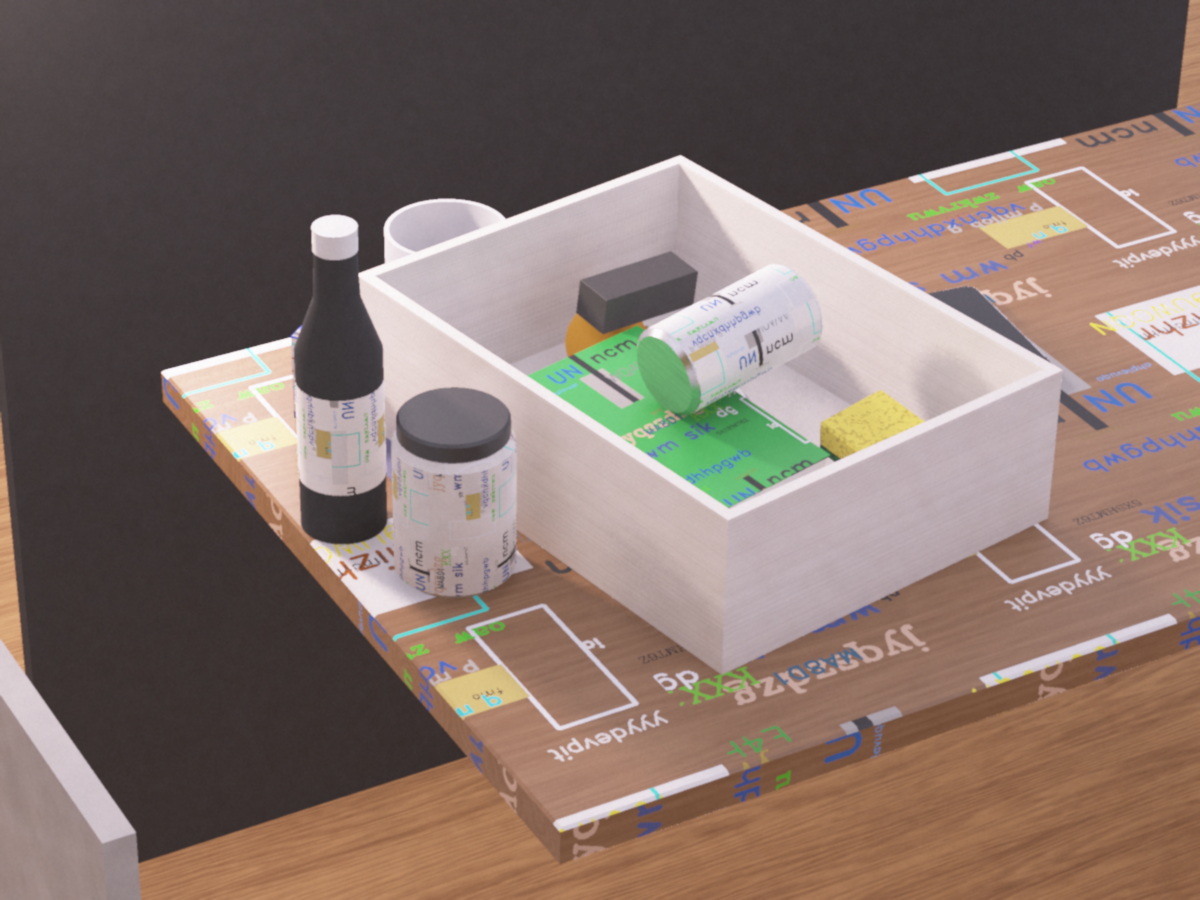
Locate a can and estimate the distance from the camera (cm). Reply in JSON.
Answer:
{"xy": [729, 339], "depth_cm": 232.2}

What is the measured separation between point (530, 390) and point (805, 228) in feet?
0.992

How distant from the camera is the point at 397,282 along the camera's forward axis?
94.71 inches

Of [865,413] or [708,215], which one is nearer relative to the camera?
[865,413]

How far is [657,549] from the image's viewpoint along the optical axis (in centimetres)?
220.3

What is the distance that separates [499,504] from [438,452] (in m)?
0.061

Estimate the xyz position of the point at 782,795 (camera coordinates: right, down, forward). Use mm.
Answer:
(177, 336, 3286)

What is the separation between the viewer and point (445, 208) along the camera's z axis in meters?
2.531

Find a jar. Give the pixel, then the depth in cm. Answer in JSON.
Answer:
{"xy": [454, 492], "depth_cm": 221.1}

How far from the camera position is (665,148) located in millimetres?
3089

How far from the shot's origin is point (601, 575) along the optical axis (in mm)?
2267

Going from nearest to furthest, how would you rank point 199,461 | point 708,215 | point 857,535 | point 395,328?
point 857,535 < point 395,328 < point 708,215 < point 199,461

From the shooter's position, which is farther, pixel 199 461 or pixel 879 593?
pixel 199 461

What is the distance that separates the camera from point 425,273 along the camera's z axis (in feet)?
7.939

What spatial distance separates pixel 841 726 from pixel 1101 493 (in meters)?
0.341

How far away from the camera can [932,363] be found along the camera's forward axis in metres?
2.383

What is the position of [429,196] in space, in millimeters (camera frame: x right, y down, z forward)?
(-150, -223, 2982)

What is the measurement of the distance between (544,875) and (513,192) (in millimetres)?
649

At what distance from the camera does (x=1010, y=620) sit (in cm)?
225.0
